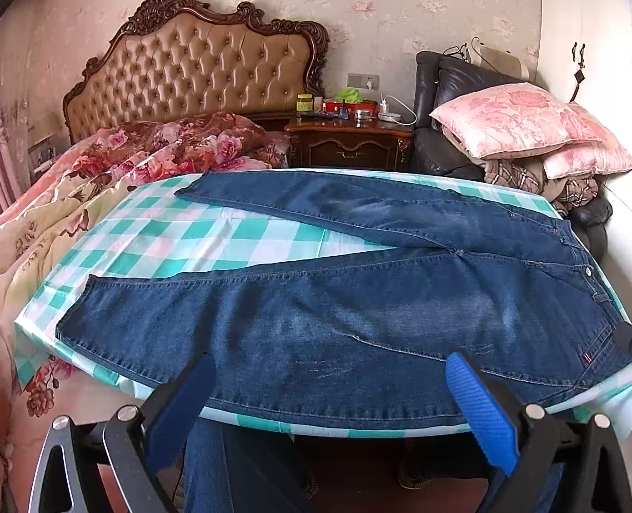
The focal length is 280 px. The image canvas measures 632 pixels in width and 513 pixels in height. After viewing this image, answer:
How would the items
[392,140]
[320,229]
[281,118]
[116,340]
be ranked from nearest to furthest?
[116,340]
[320,229]
[392,140]
[281,118]

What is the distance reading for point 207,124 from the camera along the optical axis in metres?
1.215

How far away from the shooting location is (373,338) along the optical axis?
29.7 centimetres

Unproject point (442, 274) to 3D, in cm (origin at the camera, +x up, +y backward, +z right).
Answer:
(-2.4, -36.8, 17.8)

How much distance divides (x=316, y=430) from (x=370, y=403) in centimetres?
5.9

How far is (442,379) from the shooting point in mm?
250

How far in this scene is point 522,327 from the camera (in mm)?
278

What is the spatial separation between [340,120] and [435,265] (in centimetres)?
109.5

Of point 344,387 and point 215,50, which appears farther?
point 215,50

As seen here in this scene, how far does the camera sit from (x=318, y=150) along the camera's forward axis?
121.7 centimetres

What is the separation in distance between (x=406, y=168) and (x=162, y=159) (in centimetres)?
106.0

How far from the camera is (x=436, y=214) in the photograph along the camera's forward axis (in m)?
0.493

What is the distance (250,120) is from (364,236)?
1180 millimetres

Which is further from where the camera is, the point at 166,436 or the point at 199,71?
the point at 199,71

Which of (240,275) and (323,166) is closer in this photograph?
(240,275)

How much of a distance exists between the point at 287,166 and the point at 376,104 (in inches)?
22.11

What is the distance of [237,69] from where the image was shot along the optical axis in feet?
4.258

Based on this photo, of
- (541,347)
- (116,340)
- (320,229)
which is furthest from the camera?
(320,229)

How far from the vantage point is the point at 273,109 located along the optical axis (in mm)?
1438

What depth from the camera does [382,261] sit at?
395 mm

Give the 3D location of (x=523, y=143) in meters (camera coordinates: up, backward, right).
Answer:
(0.386, -0.676, 0.662)

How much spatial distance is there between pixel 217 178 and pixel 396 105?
1.056 m

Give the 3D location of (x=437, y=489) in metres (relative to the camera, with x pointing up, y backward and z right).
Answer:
(-0.684, -0.554, 0.351)
